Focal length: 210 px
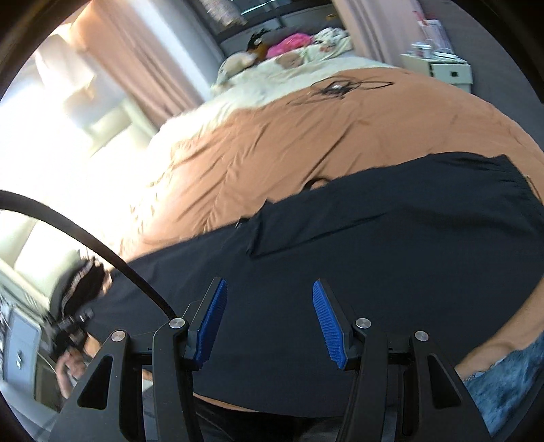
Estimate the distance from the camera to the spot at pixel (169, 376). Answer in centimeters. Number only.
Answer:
5.0
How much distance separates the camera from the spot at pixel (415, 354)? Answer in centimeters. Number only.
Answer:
5.7
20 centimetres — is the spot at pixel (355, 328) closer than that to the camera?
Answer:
Yes
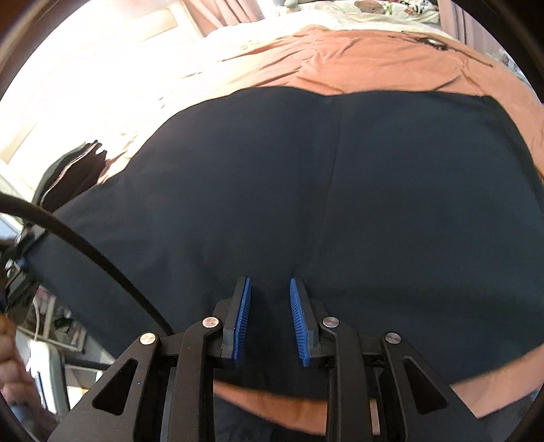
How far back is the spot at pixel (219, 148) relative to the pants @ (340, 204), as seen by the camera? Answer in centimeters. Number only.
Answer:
4.4
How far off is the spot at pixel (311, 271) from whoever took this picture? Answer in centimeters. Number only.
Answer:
12.3
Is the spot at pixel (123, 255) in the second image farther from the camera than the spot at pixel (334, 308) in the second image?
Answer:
Yes
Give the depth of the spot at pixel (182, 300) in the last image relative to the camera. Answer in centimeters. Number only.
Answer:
12.2
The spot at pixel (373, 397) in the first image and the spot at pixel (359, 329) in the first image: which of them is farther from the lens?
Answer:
spot at pixel (359, 329) in the first image
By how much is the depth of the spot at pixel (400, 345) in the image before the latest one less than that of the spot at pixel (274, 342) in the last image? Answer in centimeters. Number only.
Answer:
3.6
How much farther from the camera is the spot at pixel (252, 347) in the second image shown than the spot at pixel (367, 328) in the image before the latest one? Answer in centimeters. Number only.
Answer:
2.5
